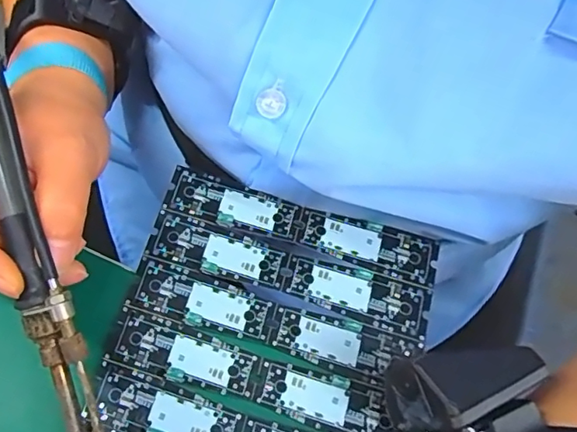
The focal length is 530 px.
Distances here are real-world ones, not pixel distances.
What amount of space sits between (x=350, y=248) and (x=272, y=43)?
132 mm

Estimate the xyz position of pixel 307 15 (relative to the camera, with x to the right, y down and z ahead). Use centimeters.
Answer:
(0.5, -7.1, 19.7)

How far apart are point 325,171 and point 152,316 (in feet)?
0.378

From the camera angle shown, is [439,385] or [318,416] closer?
[439,385]

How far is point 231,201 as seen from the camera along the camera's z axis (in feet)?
0.969

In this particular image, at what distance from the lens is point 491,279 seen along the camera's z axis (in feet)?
1.610

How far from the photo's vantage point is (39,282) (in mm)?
202

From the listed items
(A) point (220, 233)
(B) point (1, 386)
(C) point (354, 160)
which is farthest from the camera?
(A) point (220, 233)

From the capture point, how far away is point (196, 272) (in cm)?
27.3

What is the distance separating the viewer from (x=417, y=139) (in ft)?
0.639

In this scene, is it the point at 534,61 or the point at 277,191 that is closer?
the point at 534,61

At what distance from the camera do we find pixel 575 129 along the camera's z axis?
184mm

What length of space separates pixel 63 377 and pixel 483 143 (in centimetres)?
18.1

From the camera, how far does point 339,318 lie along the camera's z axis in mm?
279

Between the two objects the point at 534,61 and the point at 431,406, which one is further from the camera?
the point at 431,406

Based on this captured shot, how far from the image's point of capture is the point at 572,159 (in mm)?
189

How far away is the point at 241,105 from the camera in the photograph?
0.215m

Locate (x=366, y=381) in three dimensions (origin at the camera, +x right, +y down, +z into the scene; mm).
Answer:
(36, 81, 268)

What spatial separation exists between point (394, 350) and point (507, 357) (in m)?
0.050

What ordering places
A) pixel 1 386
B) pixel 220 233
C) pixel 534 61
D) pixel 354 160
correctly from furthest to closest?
1. pixel 220 233
2. pixel 1 386
3. pixel 354 160
4. pixel 534 61

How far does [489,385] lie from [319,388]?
0.240ft

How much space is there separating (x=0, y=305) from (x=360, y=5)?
21.5 cm

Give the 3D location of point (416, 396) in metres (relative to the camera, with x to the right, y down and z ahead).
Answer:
(0.049, 0.072, 0.220)
